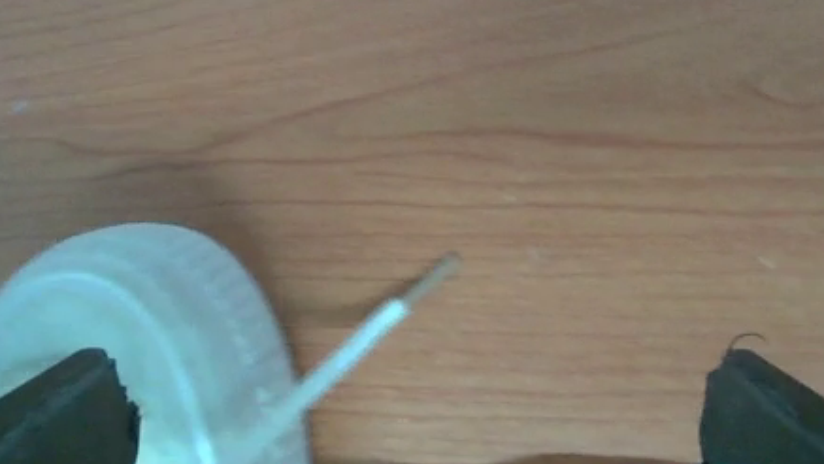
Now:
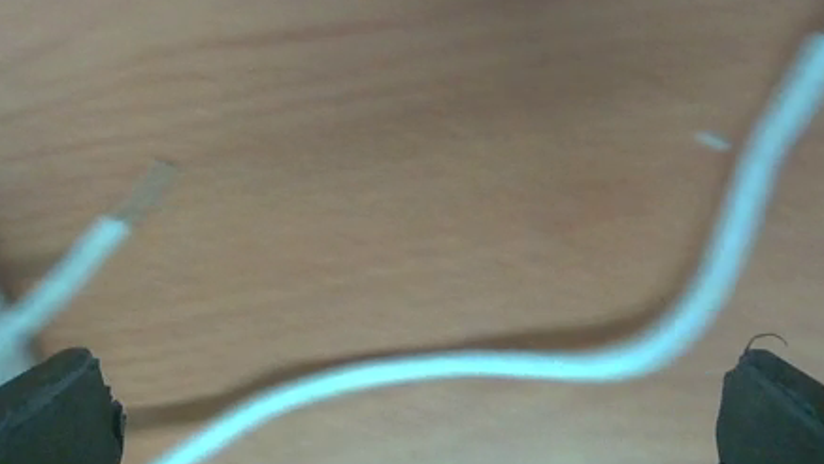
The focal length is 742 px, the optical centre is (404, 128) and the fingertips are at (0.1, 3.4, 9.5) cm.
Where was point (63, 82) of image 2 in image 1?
[363, 140]
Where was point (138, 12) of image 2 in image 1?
[444, 88]
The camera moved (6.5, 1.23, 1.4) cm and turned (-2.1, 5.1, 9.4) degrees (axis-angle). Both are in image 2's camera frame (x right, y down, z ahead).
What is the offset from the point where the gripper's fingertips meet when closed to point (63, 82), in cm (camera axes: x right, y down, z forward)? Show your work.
In image 1: (363, 140)
Lens distortion: small
With the camera's turn undone = (363, 140) rotated by (2.1, -5.1, -9.4) degrees = (297, 125)
Parallax in x = 297 − 63 = 234 px
Pixels from centre = 297 − 404 = -107 px
Depth = (focal length × move right − pixels from centre × move ahead) / parallax = (742 × 6.5 − (-107) × 1.4) / 234 = (4823 − (-149.8)) / 234 = 4972.8 / 234 = 21.3 cm
Right of the camera = (x − centre x) × depth / focal length = (63 − 404) × 21.3 / 742 = -9.8 cm
Down from the camera = (y − centre y) × depth / focal length = (82 − 128) × 21.3 / 742 = -1.3 cm
Offset = (right, down, depth) − fingertips = (-9.8, -1.3, 21.3) − (0.1, 3.4, 9.5) = (-9.9, -4.7, 11.8) cm
If I closed now, would that point be between the fingertips? no
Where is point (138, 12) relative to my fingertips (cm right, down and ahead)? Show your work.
In image 1: (444, 88)
Lens distortion: small
With the camera's turn undone = (444, 88) rotated by (2.1, -5.1, -9.4) degrees = (369, 60)
Parallax in x = 369 − 138 = 231 px
Pixels from centre = 369 − 404 = -35 px
Depth = (focal length × move right − pixels from centre × move ahead) / parallax = (742 × 6.5 − (-35) × 1.4) / 231 = (4823 − (-49)) / 231 = 4872 / 231 = 21.1 cm
Right of the camera = (x − centre x) × depth / focal length = (138 − 404) × 21.1 / 742 = -7.6 cm
Down from the camera = (y − centre y) × depth / focal length = (12 − 128) × 21.1 / 742 = -3.3 cm
Offset = (right, down, depth) − fingertips = (-7.6, -3.3, 21.1) − (0.1, 3.4, 9.5) = (-7.7, -6.7, 11.6) cm
If I closed now, would that point be between the fingertips? no
